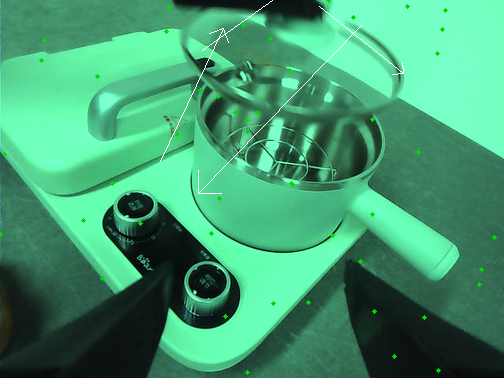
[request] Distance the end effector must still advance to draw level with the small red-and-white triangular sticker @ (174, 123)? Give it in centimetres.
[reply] 23.5cm.
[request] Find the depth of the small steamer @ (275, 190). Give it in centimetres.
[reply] 24.6cm.
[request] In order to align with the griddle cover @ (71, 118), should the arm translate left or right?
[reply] Left.
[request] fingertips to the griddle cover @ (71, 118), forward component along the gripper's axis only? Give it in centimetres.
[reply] 20.8cm.
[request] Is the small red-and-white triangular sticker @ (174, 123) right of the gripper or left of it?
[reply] Left.
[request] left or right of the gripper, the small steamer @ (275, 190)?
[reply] Right.
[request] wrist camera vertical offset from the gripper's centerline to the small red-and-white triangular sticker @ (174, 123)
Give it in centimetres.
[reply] Up: 0.7cm.
